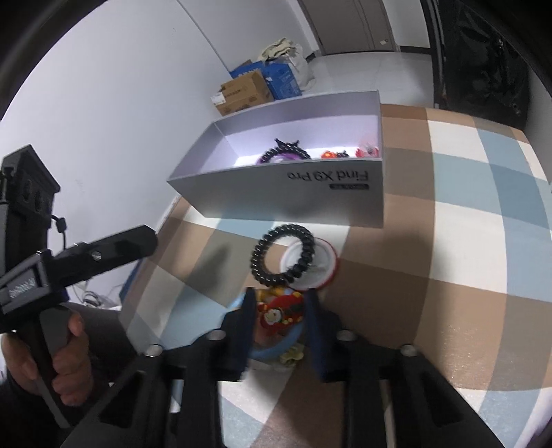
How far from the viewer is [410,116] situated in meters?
0.184

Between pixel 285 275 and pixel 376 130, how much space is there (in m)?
0.149

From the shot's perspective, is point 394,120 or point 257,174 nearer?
point 257,174

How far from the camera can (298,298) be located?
0.117 m

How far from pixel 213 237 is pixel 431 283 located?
0.617ft

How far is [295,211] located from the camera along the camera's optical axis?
0.157m

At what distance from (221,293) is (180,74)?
1.158 metres

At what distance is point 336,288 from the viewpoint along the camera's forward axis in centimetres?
13.1

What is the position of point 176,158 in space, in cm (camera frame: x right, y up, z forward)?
(-52.4, 40.0, 90.8)

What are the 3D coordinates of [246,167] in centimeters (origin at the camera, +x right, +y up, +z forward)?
(-2.2, 4.5, 12.8)

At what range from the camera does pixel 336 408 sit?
9.1 centimetres

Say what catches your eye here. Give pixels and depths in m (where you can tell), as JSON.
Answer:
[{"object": "red-rimmed white disc", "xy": [317, 265], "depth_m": 0.142}, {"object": "black spiral hair tie", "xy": [283, 258]}]

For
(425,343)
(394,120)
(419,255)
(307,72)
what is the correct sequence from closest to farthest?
(425,343), (419,255), (394,120), (307,72)

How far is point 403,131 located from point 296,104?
117 millimetres

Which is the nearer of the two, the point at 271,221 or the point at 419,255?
the point at 419,255

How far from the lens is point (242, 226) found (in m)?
0.193

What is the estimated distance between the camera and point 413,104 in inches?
30.98

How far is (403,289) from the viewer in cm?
11.2
